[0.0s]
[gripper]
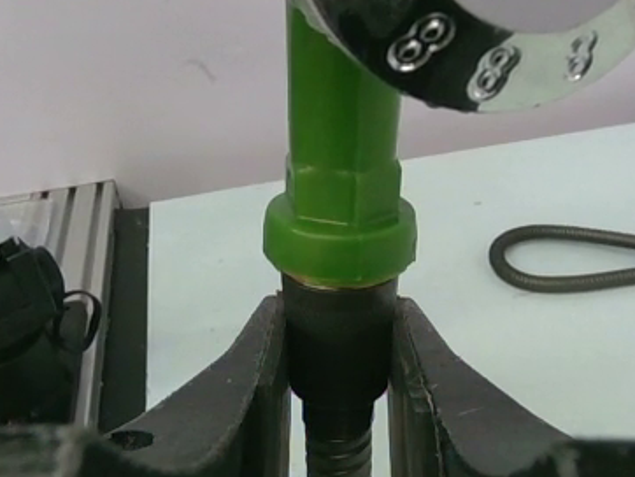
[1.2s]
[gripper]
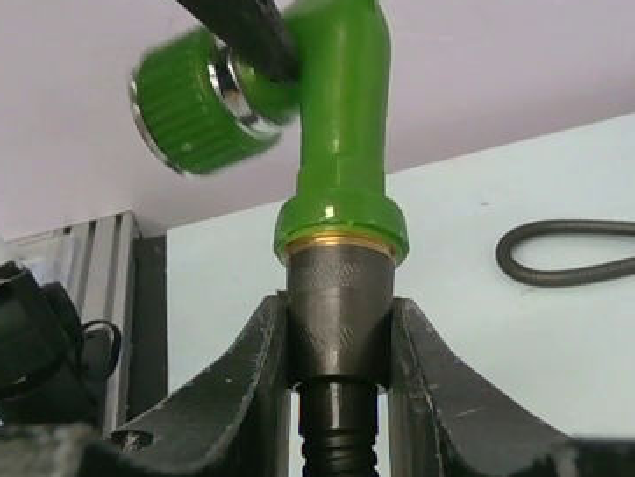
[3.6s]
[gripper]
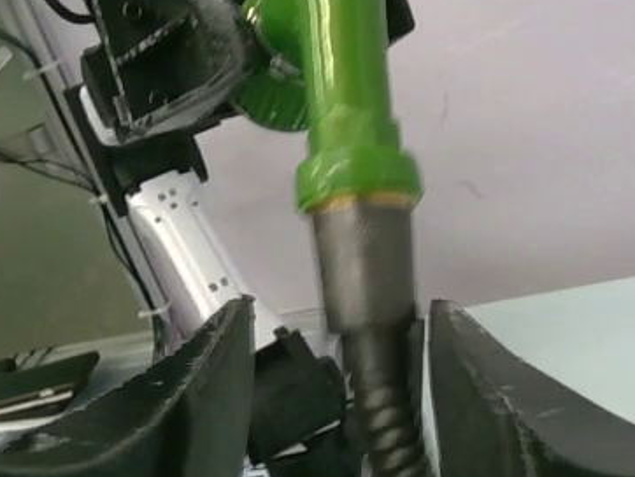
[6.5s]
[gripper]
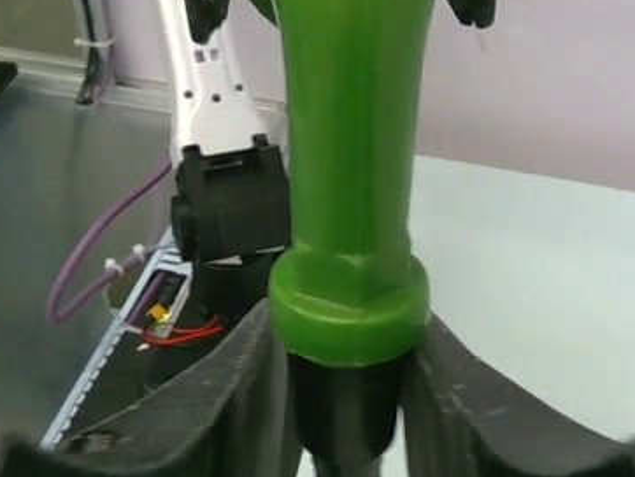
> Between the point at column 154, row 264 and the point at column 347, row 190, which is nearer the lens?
The point at column 347, row 190
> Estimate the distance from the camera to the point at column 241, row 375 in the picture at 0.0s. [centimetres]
9.9 centimeters
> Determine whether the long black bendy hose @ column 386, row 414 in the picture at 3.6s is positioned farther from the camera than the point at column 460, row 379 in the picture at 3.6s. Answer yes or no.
Yes
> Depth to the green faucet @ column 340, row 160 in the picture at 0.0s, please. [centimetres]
11.7 centimeters
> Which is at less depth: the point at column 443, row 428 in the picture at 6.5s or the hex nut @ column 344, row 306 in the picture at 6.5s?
The point at column 443, row 428 in the picture at 6.5s
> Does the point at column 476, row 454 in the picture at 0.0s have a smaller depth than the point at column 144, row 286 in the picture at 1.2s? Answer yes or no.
Yes
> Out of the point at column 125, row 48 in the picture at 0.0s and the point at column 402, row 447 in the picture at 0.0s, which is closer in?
The point at column 402, row 447 in the picture at 0.0s
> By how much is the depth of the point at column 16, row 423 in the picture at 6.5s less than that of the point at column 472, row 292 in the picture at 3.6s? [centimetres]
34.0 centimeters
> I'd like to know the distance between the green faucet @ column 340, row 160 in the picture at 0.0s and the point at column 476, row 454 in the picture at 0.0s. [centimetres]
6.2 centimeters
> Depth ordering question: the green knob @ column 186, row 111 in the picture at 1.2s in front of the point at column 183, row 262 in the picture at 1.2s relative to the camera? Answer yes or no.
Yes
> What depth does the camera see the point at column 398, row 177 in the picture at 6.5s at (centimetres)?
10.4 centimeters
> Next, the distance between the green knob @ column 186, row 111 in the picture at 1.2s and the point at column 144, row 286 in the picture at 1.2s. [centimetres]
53.6 centimeters
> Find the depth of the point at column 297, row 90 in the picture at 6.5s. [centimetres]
9.7 centimeters
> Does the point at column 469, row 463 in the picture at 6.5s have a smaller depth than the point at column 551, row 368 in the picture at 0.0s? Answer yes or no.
Yes
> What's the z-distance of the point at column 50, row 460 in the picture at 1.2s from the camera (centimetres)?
3.7 centimeters
